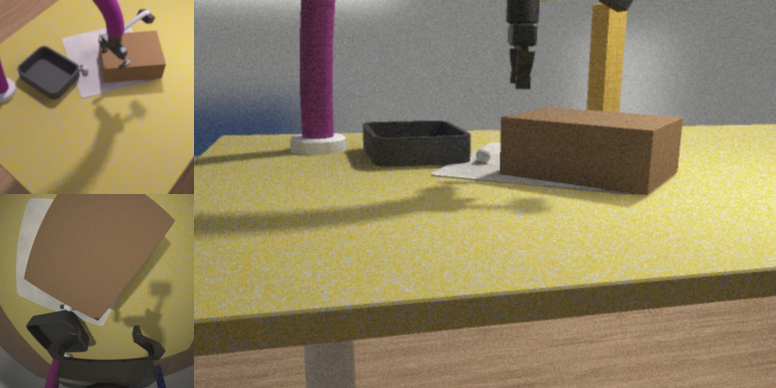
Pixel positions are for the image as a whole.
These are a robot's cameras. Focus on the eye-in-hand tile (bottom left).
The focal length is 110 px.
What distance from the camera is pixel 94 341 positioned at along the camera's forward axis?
0.351 m

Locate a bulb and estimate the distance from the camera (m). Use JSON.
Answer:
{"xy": [66, 307], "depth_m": 0.261}

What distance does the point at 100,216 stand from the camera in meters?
0.114

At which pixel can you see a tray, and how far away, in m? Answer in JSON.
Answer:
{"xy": [57, 329], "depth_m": 0.333}

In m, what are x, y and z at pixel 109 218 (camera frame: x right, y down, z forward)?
(0.013, -0.090, 0.115)

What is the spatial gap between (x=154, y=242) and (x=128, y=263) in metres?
0.047

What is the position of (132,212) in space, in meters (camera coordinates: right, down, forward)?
(0.042, -0.099, 0.107)

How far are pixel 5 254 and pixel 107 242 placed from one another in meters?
0.309

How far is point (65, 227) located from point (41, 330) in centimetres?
35.8

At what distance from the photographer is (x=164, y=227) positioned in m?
0.108

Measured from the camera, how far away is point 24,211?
0.575 ft

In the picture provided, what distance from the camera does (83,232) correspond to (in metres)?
0.126

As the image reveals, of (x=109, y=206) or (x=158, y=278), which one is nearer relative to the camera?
(x=109, y=206)

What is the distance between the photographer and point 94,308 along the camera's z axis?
17.9 cm

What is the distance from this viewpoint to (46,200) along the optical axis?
16.3cm

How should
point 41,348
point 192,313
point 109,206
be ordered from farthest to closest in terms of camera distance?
1. point 41,348
2. point 192,313
3. point 109,206

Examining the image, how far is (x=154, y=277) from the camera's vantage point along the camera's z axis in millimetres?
227

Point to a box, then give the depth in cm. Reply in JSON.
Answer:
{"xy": [94, 247], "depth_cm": 13.4}

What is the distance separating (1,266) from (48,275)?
254 mm

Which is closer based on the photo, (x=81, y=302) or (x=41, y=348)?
(x=81, y=302)
